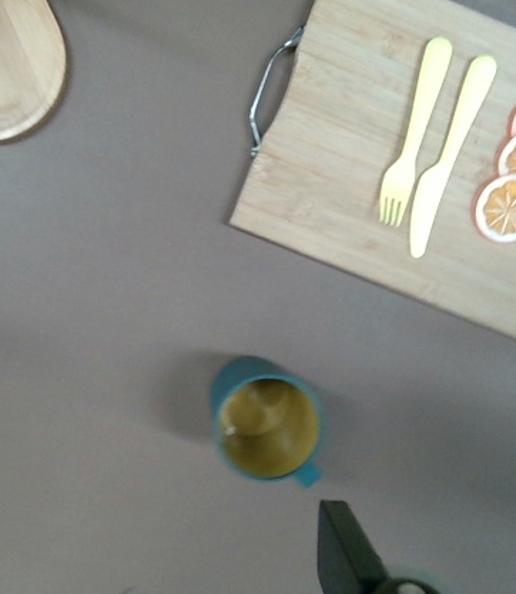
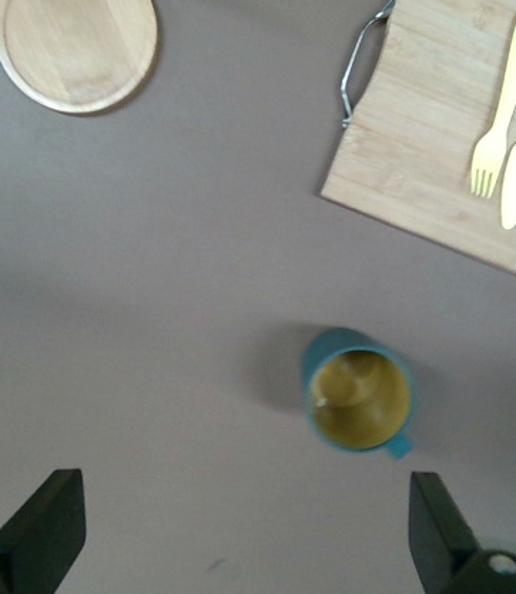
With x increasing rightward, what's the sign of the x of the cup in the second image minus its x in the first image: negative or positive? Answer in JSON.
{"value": "positive"}
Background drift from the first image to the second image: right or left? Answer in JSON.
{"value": "right"}
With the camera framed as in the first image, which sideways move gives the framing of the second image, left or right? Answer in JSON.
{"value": "left"}
